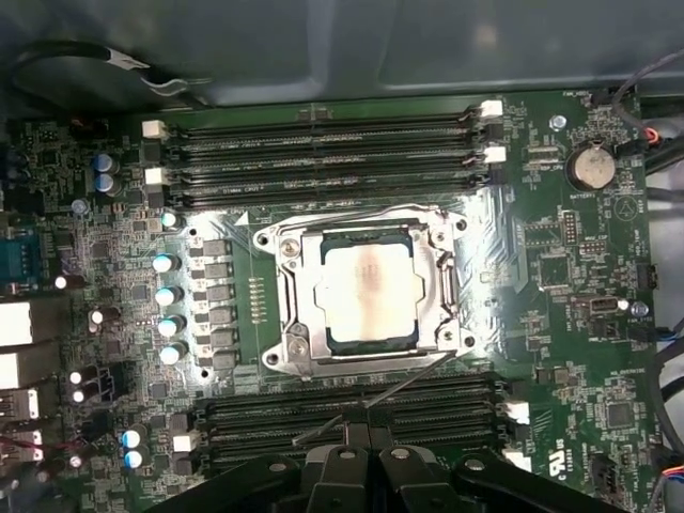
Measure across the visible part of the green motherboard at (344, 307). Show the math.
Physical size ≈ 28.2 cm
Endpoints: (74, 315), (651, 299)
Size in the image = sqrt((651 - 74)^2 + (315 - 299)^2) = 577 px
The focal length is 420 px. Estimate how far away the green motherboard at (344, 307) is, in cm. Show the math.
Depth = focal length * physical size / size in the image = 420 * 28.2 / 577 = 20.5 cm
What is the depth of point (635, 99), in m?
0.209
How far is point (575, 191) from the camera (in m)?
0.209
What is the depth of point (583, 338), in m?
0.210
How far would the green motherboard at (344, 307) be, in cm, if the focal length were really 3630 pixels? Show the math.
Depth = focal length * physical size / size in the image = 3630 * 28.2 / 577 = 177.4 cm
